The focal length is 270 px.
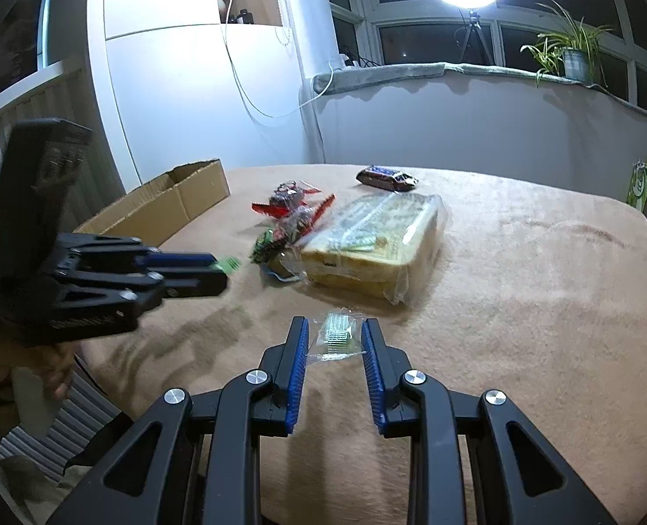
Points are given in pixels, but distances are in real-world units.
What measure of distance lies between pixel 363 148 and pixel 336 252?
72.8 cm

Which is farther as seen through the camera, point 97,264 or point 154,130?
point 154,130

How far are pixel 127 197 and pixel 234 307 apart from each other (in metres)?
0.372

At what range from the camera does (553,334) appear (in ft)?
0.386

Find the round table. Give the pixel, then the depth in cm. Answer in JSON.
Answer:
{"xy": [528, 286], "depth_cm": 15.4}

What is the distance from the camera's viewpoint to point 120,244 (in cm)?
15.1

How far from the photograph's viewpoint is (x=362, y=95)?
69.6 centimetres

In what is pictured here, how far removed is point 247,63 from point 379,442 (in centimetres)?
77.6

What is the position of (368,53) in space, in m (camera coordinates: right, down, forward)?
(0.238, -1.131, 1.131)

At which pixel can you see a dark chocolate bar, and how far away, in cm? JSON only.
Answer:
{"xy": [387, 177], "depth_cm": 31.6}

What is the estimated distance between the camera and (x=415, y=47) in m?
1.048

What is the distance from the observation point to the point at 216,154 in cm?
56.0

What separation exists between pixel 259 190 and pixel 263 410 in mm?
380

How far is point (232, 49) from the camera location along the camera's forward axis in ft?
1.602

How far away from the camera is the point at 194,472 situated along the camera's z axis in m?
0.051

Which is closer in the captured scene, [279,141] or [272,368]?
[272,368]

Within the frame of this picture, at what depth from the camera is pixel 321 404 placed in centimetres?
12.4

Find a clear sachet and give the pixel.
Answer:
[337,338]

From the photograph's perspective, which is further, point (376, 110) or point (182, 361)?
point (376, 110)

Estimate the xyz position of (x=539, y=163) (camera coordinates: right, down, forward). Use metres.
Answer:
(0.599, -0.272, 0.536)
